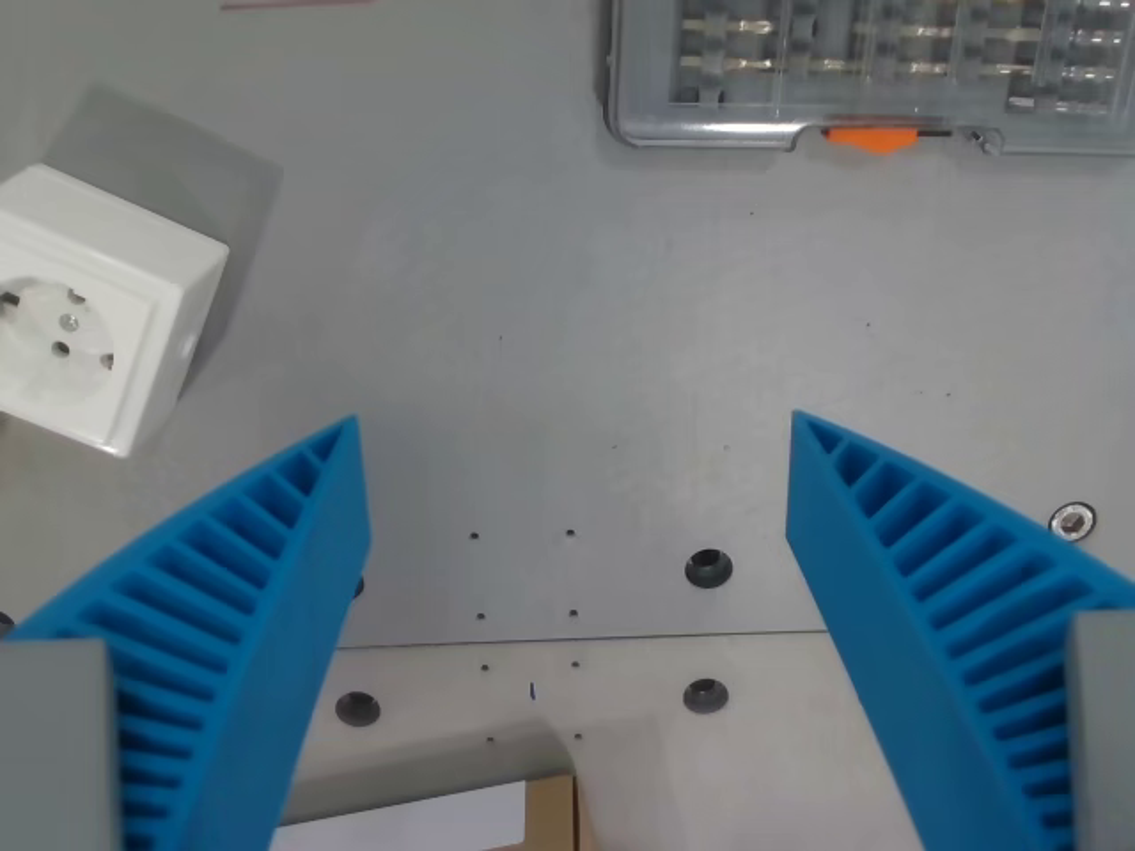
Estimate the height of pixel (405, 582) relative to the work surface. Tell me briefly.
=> Its height is 0 mm.
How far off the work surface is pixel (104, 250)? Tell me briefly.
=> Its height is 42 mm.
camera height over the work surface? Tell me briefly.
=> It's 346 mm up.
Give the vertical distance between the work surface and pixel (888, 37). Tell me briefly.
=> It's 16 mm up.
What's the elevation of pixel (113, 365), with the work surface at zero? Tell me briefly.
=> Its height is 49 mm.
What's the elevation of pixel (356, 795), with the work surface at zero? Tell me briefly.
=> Its height is 0 mm.
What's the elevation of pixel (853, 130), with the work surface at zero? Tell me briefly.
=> It's 16 mm up.
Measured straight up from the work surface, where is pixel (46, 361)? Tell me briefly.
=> It's 36 mm up.
